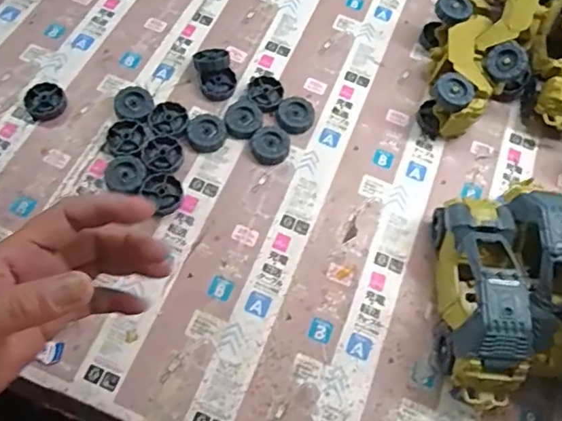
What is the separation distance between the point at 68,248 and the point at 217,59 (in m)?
0.30

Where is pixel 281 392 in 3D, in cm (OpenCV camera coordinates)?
(0.1, 15.1, 44.1)

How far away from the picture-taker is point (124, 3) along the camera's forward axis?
60.6 centimetres

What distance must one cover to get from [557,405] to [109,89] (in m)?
0.52

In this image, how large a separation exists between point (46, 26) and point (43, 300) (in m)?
0.43

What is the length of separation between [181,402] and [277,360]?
0.09 metres

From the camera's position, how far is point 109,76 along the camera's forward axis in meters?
0.56

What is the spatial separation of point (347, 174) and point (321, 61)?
143 mm

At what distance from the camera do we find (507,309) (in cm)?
39.7

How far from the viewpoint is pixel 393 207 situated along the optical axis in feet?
1.71

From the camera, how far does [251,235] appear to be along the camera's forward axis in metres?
0.50

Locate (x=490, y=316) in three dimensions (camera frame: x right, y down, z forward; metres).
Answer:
(0.158, 0.080, 0.397)

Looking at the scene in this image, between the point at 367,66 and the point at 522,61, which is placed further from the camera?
the point at 367,66

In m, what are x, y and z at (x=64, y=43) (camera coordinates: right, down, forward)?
(-0.239, -0.185, 0.577)

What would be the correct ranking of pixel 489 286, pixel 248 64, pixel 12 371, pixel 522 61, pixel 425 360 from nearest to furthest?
pixel 12 371
pixel 489 286
pixel 425 360
pixel 522 61
pixel 248 64

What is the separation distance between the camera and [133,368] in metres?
0.44

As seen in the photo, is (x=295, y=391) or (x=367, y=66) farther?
(x=367, y=66)

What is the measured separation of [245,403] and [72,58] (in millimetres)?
402

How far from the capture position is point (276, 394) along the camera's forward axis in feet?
1.44

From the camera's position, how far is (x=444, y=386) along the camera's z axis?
17.73 inches

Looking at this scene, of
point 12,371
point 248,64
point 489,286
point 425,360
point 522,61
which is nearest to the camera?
point 12,371

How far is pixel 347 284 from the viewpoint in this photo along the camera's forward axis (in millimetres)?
483

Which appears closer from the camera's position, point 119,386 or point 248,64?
point 119,386
